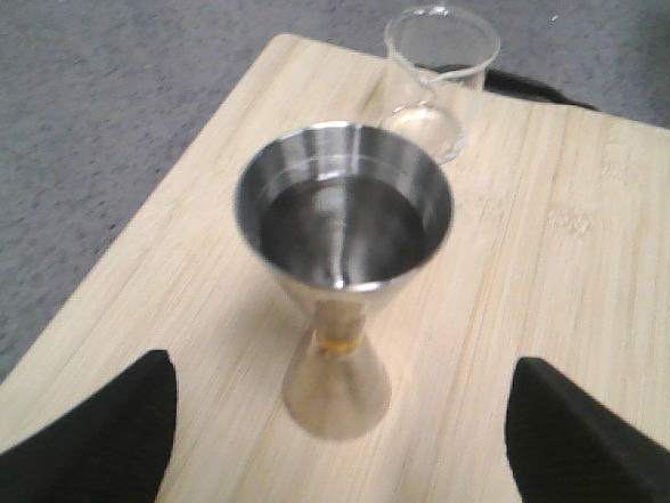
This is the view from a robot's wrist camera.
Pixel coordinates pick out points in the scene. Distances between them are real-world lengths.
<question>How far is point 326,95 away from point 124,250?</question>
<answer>0.14 m</answer>
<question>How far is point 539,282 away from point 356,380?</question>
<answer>0.10 m</answer>
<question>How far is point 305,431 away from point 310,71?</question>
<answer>0.20 m</answer>
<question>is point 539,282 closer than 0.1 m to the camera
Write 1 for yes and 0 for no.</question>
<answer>0</answer>
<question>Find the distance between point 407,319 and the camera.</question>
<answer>0.23 m</answer>
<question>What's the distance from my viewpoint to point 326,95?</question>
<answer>0.31 m</answer>
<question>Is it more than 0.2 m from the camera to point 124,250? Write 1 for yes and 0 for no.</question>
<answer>1</answer>
